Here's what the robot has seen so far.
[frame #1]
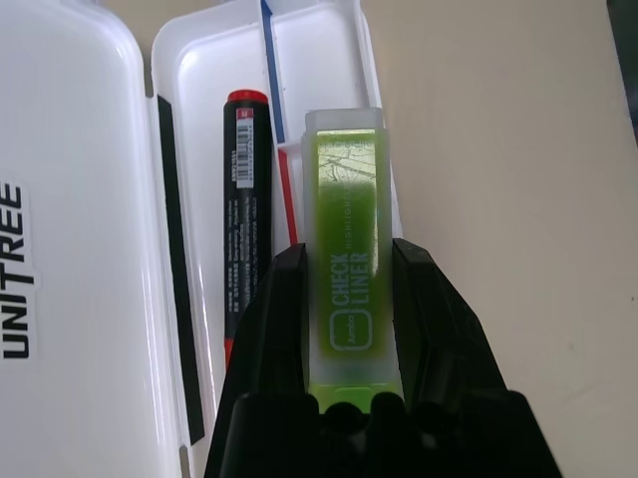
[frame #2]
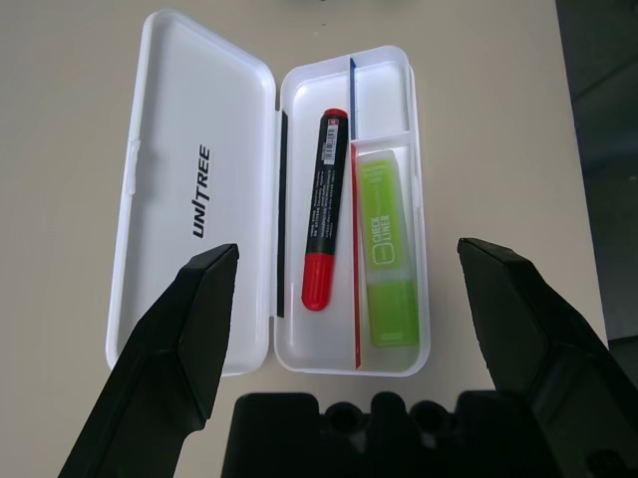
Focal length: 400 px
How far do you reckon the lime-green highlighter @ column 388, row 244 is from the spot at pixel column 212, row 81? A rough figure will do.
14 cm
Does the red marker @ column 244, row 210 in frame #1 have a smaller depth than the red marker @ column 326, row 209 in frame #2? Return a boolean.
true
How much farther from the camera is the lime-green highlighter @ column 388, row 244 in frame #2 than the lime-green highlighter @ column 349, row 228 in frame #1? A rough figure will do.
12 cm
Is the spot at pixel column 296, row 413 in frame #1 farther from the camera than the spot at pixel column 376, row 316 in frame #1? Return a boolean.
false
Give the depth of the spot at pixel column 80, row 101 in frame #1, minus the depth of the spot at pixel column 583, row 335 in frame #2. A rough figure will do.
7 cm
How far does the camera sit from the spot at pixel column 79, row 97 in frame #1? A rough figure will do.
14 cm
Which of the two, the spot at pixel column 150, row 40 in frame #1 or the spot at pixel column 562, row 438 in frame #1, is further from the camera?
the spot at pixel column 150, row 40 in frame #1
